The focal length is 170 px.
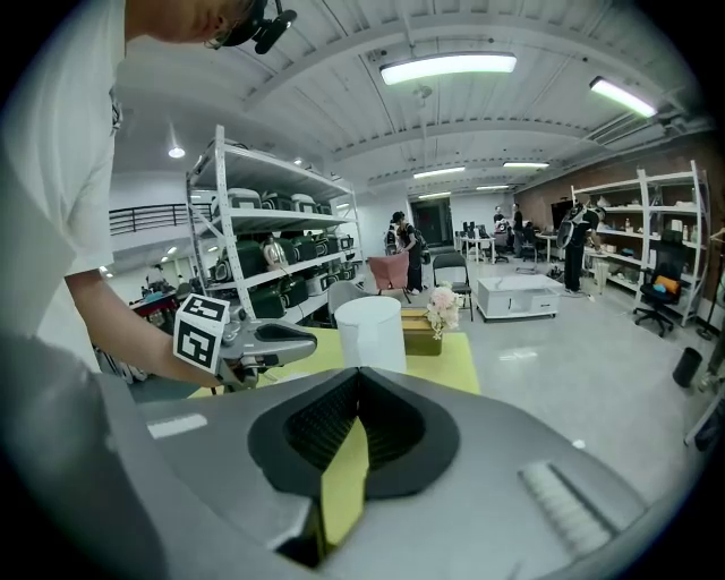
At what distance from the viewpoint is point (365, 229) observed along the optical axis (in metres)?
5.513

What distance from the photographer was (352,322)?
293 mm

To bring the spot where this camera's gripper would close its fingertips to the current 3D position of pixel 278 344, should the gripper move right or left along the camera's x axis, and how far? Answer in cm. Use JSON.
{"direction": "left", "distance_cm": 10.4}

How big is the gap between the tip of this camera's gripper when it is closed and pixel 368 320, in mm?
187

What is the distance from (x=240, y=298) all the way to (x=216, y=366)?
0.882m

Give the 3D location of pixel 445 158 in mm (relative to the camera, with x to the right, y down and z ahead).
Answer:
(2079, -2999, 3303)

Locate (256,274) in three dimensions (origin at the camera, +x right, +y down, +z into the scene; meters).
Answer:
(-0.734, -0.061, 1.123)

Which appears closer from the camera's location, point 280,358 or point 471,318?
point 280,358

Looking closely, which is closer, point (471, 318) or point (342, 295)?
point (342, 295)

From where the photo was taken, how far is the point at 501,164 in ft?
10.057

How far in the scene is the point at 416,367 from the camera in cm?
44.5

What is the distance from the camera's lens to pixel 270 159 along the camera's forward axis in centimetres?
103.0

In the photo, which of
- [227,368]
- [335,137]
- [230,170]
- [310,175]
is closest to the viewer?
[227,368]

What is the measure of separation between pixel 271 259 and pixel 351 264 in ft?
4.692

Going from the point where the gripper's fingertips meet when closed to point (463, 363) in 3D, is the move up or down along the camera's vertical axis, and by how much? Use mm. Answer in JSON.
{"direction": "down", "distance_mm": 175}

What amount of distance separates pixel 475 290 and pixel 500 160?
11.871ft

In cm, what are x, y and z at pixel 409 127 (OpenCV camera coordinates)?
(82.9, -255.2, 216.7)

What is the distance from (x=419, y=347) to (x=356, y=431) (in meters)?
0.289

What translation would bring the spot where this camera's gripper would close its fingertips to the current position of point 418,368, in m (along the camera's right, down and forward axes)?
(0.175, 0.189, 0.332)

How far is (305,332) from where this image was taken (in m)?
0.256

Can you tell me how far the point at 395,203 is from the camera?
4.925m

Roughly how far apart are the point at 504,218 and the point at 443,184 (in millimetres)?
2261

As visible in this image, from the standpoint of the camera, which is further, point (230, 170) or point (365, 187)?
point (365, 187)

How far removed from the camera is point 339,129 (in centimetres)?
212.1

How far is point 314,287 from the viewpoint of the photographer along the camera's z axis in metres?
1.746

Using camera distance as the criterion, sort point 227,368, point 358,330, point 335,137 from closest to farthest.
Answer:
point 227,368 → point 358,330 → point 335,137

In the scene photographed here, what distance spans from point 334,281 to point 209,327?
1886 millimetres
